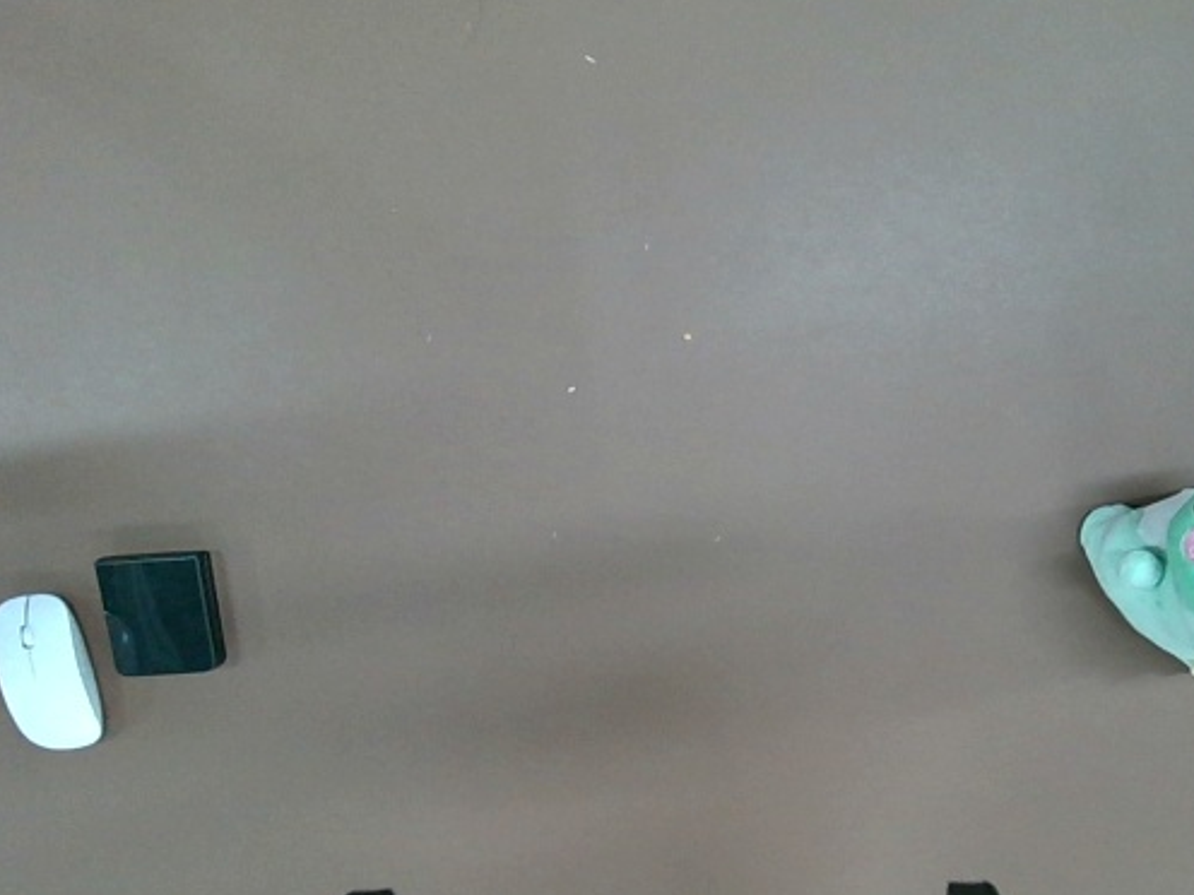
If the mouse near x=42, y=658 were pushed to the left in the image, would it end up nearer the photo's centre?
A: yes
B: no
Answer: B
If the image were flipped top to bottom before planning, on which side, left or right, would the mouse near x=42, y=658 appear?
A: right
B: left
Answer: B
